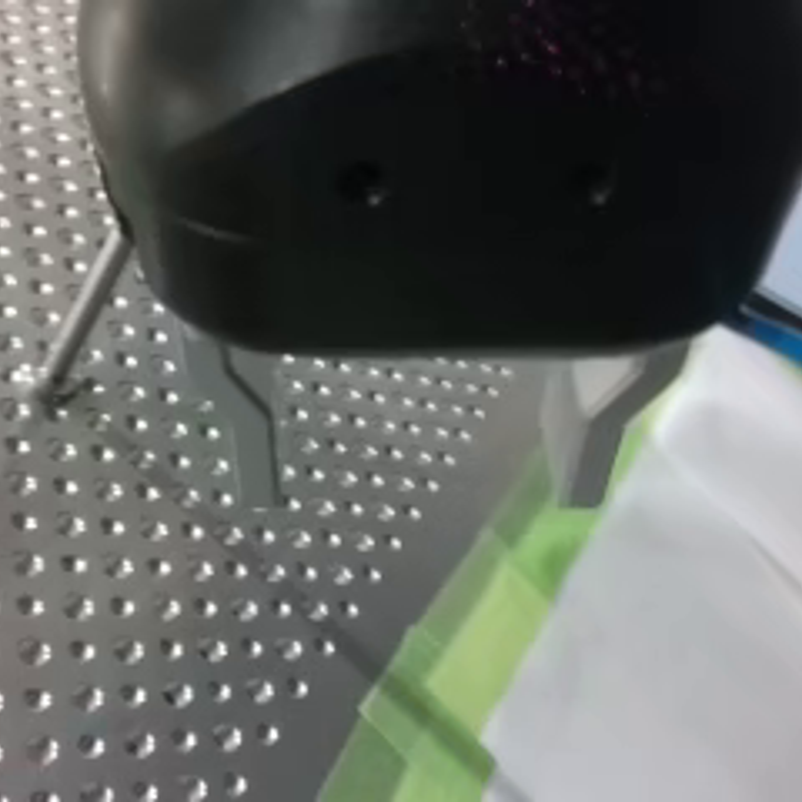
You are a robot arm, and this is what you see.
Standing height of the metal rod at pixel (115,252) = 7.2 centimeters
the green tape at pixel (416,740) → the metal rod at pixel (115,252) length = 18.9 centimeters
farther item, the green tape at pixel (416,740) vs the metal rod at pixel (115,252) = the green tape
